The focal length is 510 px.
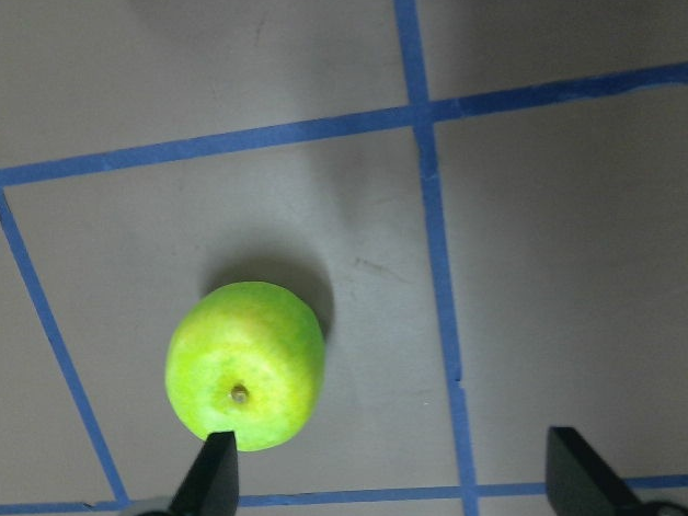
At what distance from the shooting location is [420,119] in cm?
24.4

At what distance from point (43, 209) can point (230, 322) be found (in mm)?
133

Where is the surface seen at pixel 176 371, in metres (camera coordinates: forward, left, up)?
(0.248, 0.081, -0.055)

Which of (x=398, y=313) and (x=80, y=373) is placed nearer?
(x=398, y=313)

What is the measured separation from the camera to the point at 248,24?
23.7 centimetres

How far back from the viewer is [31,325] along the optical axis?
31.1 centimetres

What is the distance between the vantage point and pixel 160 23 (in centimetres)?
24.1

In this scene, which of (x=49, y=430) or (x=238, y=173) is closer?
(x=238, y=173)

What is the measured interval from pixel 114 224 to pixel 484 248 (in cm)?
20.0

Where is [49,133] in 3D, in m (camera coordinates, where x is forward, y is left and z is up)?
(0.266, 0.153, 0.065)

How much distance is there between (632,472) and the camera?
303mm

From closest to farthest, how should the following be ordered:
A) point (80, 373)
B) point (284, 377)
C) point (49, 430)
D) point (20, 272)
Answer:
point (284, 377)
point (20, 272)
point (80, 373)
point (49, 430)

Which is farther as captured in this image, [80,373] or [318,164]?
[80,373]

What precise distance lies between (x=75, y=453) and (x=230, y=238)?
0.654ft

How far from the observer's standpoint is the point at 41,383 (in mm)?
327

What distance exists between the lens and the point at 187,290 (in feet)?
0.956

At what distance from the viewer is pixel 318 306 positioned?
287 mm

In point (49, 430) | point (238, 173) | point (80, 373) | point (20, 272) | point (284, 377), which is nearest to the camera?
point (284, 377)

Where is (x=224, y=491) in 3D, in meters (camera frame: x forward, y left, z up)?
(0.133, 0.031, -0.061)

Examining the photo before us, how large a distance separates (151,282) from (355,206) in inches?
4.96

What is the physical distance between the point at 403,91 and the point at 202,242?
0.133m

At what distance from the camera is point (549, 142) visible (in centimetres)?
24.1

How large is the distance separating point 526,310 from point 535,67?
0.123 meters
